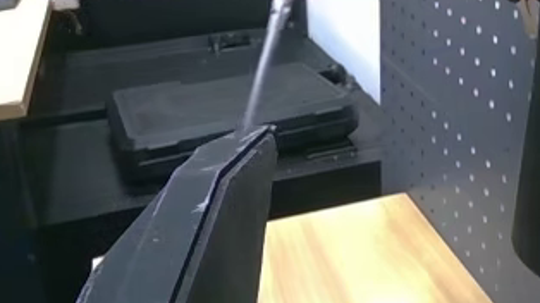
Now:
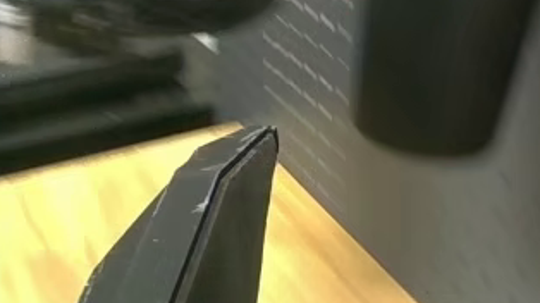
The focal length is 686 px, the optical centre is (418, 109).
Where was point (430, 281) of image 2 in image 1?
out of view
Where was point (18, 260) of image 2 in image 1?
out of view
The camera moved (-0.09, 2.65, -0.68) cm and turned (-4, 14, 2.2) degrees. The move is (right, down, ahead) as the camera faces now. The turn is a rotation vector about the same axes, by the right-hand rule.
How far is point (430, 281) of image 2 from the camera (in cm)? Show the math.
Same point in image 1: out of view, so can't triangulate
Depth: about 45.2 cm
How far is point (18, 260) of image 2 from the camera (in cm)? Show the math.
Same point in image 1: out of view, so can't triangulate
Depth: about 47.3 cm
